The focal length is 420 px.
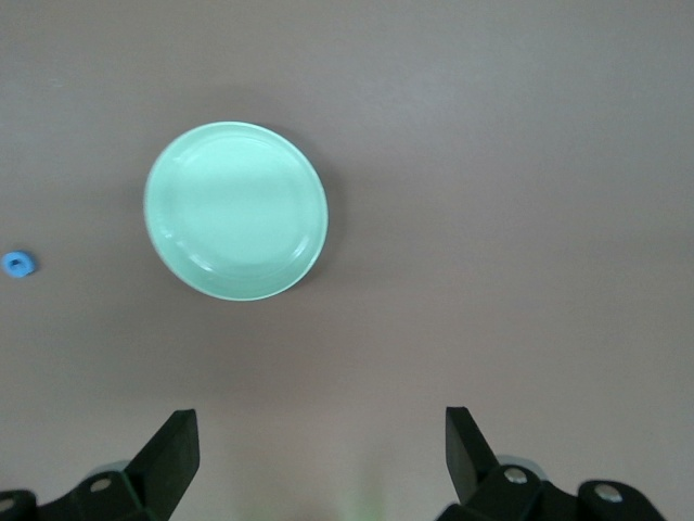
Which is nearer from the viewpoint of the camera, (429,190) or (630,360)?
(429,190)

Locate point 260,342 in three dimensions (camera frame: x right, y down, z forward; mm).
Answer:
(-112, 102, 532)

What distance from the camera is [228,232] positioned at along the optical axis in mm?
487

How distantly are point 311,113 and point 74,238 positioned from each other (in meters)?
0.316

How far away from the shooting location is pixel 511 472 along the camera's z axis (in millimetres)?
104

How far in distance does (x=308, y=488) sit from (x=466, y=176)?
18.97 inches

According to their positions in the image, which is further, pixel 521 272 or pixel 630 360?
pixel 630 360

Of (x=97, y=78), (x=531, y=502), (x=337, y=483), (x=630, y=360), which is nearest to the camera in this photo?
(x=531, y=502)

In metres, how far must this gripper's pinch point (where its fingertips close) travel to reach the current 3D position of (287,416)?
0.432

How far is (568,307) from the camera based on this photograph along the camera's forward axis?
51.6 cm

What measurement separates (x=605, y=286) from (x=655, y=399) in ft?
0.620

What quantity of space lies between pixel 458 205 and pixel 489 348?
7.51 inches

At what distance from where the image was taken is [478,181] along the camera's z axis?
47.2 centimetres

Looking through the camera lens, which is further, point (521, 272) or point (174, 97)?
point (521, 272)

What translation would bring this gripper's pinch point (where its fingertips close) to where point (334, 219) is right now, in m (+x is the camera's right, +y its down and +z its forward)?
(-0.007, -0.109, 0.322)

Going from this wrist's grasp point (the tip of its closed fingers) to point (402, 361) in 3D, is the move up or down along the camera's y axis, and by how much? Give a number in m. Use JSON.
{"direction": "down", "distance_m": 0.068}

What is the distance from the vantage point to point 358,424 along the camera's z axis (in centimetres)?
56.8

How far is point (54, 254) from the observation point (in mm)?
498

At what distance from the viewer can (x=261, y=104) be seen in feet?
1.472

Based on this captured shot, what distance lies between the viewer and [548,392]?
55.2 centimetres

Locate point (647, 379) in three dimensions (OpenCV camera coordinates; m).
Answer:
(0.392, 0.154, 0.546)

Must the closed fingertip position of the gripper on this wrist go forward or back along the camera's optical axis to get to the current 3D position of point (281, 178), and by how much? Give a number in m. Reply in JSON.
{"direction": "forward", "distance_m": 0.305}

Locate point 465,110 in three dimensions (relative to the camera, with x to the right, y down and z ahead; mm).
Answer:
(125, -163, 449)

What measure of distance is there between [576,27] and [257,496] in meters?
0.709

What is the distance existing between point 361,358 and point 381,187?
219 mm

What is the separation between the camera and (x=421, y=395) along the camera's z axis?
0.554m

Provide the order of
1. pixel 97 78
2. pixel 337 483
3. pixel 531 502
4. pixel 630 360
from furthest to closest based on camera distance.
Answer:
pixel 337 483 → pixel 630 360 → pixel 97 78 → pixel 531 502
